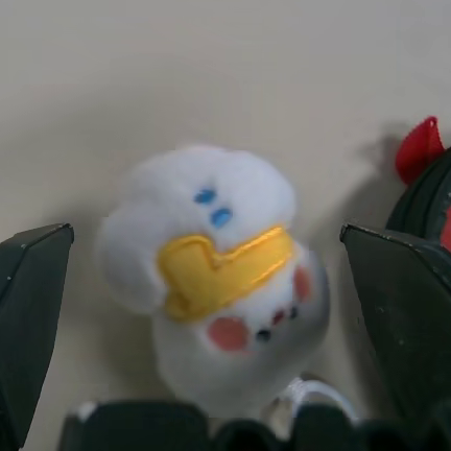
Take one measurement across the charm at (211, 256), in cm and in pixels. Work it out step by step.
Actual size ≈ 6.2 cm
Opposite edges: (153, 158), (288, 385)
Apparent size = sqrt((288 - 153)^2 + (385 - 158)^2) = 264 px
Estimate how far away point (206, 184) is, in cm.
9.2
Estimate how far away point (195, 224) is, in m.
0.09
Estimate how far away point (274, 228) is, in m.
0.09
